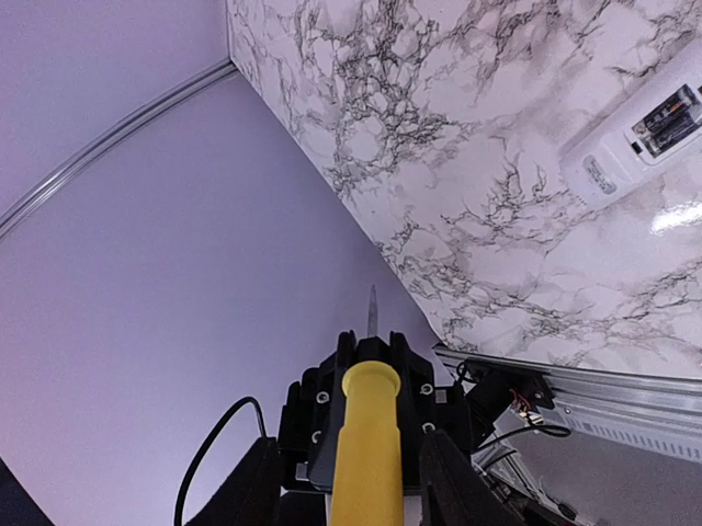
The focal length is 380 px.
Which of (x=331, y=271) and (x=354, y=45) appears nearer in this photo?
(x=354, y=45)

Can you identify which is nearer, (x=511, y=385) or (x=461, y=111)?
(x=461, y=111)

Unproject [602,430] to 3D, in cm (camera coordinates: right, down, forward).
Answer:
(32.5, 21.3, 36.2)

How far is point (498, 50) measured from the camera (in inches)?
8.64

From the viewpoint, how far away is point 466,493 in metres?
0.063

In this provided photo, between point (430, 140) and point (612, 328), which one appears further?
point (430, 140)

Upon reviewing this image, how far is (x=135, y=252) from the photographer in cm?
65.1

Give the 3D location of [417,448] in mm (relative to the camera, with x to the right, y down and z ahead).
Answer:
(29, 74, 134)

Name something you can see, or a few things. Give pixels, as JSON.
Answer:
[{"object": "batteries", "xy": [669, 114]}]

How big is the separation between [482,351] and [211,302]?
18.79 inches

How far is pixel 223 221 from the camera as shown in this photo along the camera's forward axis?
2.271 feet

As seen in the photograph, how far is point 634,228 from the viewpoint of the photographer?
0.208 m

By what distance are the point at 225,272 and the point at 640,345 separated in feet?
2.107

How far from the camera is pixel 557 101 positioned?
0.207m

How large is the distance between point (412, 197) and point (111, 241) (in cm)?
57.0

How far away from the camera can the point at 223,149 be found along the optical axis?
0.712 meters

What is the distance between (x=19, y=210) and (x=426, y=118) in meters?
0.795

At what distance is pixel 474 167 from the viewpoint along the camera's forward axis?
32.2 cm
